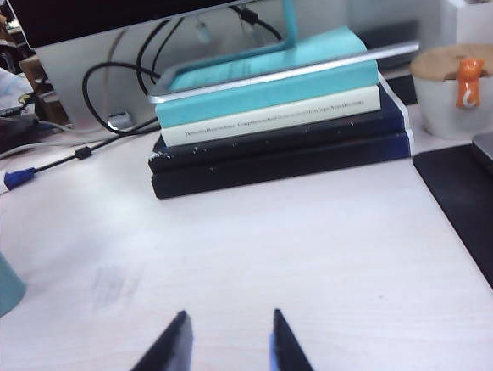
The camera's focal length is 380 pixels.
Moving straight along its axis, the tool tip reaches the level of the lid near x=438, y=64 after 0.350 metres.
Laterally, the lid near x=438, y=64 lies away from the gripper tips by 0.181 metres right.
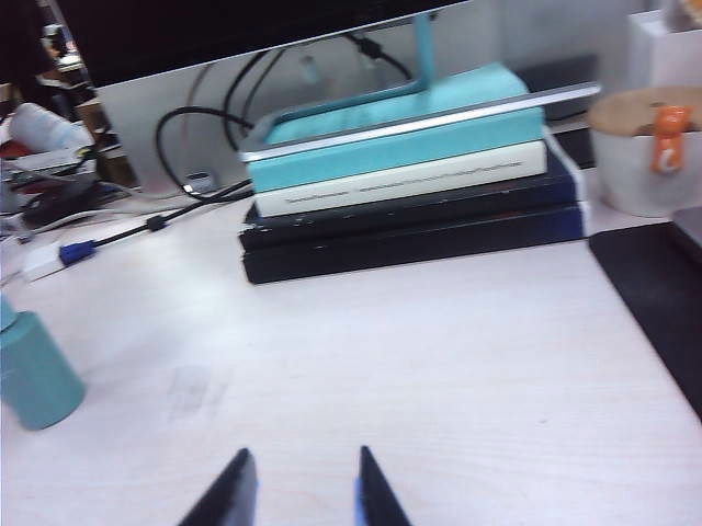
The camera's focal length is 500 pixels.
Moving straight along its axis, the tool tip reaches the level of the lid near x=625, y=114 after 0.340 metres.
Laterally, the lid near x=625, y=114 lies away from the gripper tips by 0.213 metres right.
